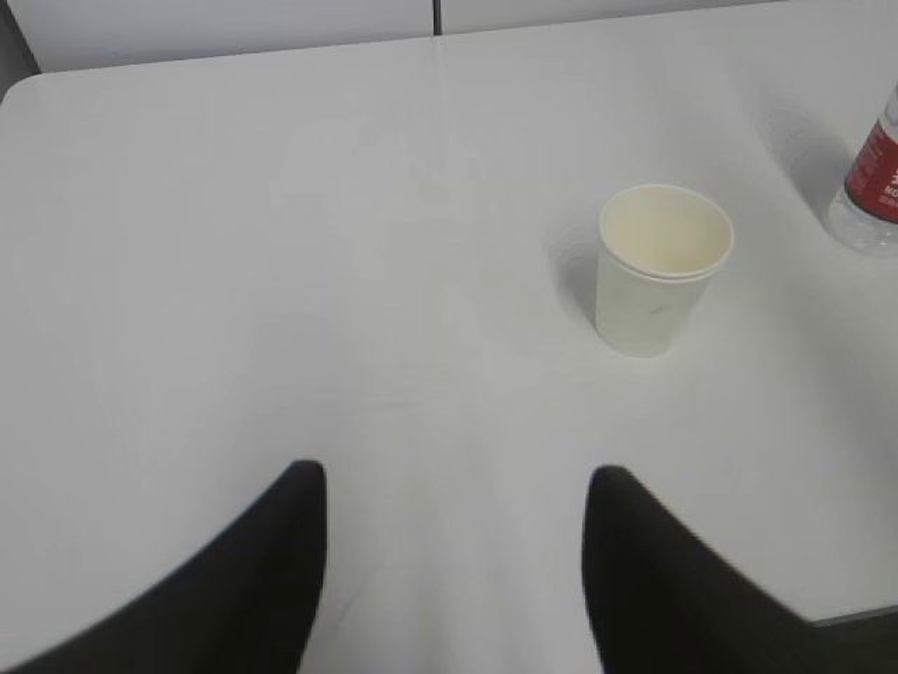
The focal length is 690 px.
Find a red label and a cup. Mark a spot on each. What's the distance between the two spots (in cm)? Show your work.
Red label: pixel (872, 183), depth ≈ 43.6 cm
Cup: pixel (665, 238), depth ≈ 39.8 cm
Difference across the image ≈ 14.5 cm
Depth difference = 43.6 - 39.8 = 3.8 cm
Distance = sqrt(difference across the image^2 + depth difference^2) = sqrt(14.5^2 + 3.8^2) = 15.0 cm
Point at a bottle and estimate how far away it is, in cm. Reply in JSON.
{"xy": [862, 221], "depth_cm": 46.0}
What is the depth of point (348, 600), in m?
0.335
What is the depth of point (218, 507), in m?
0.369
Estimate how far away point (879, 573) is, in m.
0.334
